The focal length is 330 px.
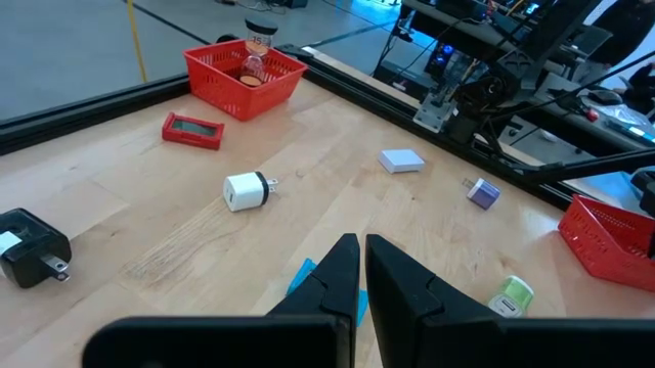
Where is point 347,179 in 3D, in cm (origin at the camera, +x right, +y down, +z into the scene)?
(2.2, -1.1, 41.7)

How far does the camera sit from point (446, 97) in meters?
0.662

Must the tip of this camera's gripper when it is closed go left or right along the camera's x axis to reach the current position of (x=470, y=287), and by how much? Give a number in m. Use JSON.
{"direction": "right", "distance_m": 0.134}

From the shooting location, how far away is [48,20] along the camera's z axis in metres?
2.220

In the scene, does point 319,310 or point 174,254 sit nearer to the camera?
point 319,310

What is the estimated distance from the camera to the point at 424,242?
370 millimetres

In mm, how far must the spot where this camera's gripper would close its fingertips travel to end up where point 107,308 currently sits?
199

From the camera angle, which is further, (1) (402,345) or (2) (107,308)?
(2) (107,308)

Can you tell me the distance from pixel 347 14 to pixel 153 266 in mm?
5324

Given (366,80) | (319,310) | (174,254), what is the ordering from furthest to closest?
(366,80) > (174,254) > (319,310)

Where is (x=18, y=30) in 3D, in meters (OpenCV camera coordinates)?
(-1.913, -0.972, 2.028)

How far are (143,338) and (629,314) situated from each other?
1.750ft

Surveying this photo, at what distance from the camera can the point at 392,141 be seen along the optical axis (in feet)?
1.762

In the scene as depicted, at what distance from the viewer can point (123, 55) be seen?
7.171 feet

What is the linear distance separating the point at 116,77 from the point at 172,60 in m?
0.489

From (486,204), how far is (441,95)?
0.300 m

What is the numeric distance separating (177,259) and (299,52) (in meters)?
0.521

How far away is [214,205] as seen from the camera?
12.32 inches

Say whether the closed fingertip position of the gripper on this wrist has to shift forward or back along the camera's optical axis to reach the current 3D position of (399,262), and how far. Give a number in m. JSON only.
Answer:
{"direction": "back", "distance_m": 0.026}

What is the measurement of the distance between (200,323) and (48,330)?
0.234 m

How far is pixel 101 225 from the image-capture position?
0.260 metres

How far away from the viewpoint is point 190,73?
1.398 ft

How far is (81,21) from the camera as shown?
7.747 feet

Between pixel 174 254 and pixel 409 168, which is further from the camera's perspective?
pixel 409 168

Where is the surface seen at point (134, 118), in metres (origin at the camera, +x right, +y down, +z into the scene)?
(-0.222, -0.080, 0.374)

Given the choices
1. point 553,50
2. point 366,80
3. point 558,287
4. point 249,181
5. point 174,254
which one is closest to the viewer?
point 174,254

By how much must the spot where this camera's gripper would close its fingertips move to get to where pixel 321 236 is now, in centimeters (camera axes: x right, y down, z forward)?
(-1.8, 2.9, 21.9)
